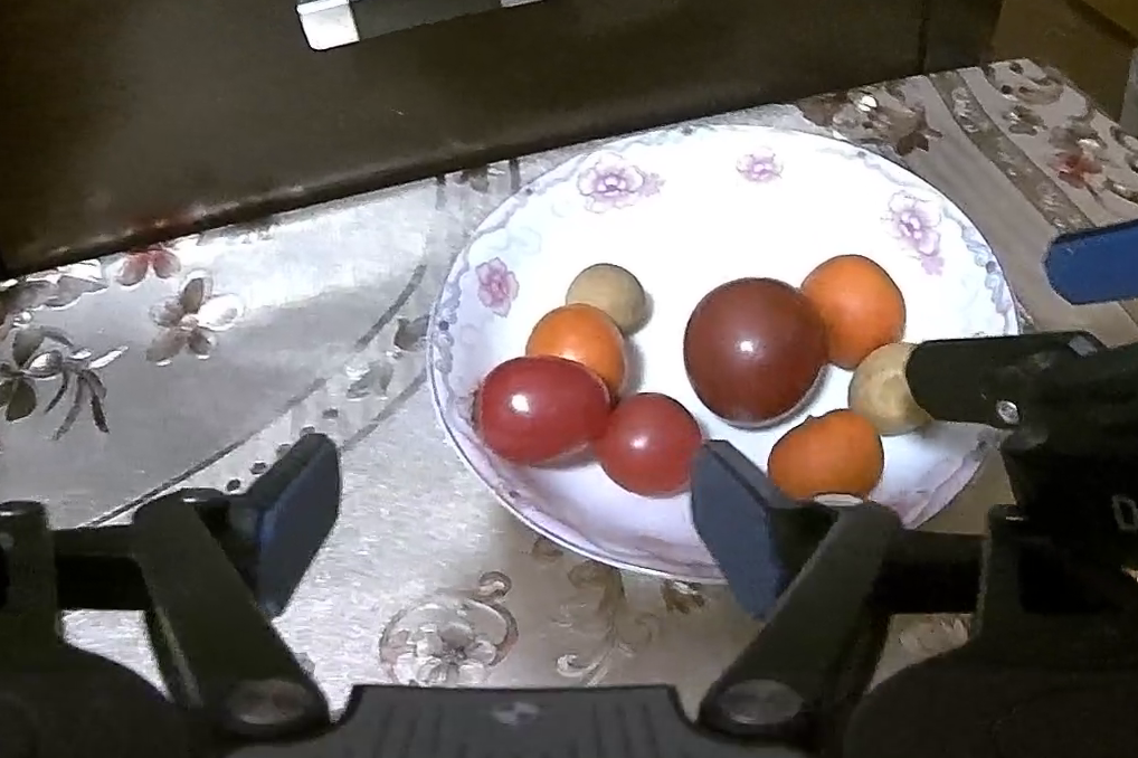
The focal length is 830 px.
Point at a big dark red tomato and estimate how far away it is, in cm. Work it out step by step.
Pixel: (757, 347)
Edge pixels: (691, 383), (821, 318)
Size in the image = √((821 − 691)² + (383 − 318)²) = 145 px
True size ≈ 4.1 cm
Distance from the camera = focal length × true size / size in the image = 830 × 4.1 / 145 = 23.5 cm
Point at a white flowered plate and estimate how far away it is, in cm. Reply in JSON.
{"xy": [731, 179], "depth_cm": 29.9}
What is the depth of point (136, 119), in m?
0.308
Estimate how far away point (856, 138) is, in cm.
33.3
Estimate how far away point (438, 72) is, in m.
0.321
